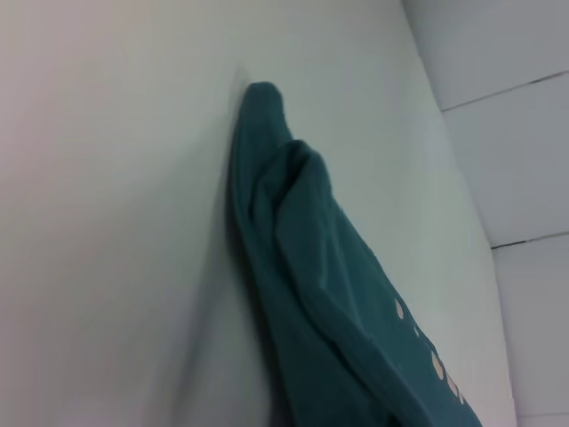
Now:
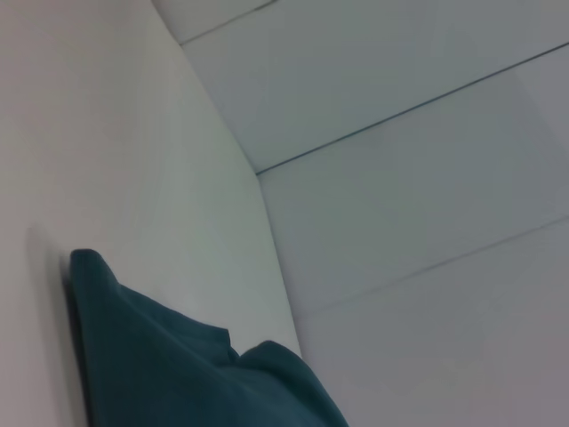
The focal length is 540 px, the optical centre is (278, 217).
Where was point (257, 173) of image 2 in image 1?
[492, 247]
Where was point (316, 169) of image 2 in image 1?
[565, 254]
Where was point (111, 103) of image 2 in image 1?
[389, 167]
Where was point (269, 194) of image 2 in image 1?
[504, 272]
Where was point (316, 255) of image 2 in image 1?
[554, 353]
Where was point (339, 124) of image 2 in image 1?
out of view
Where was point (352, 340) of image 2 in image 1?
out of view
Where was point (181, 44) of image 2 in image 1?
[442, 109]
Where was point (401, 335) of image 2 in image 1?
out of view
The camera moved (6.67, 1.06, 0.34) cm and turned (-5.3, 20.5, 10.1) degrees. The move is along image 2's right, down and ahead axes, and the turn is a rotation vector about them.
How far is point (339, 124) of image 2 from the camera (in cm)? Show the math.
Same point in image 1: out of view, so can't triangulate
Depth ≈ 119.3 cm
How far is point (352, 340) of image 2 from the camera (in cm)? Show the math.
Same point in image 1: out of view, so can't triangulate
Depth ≈ 98.6 cm
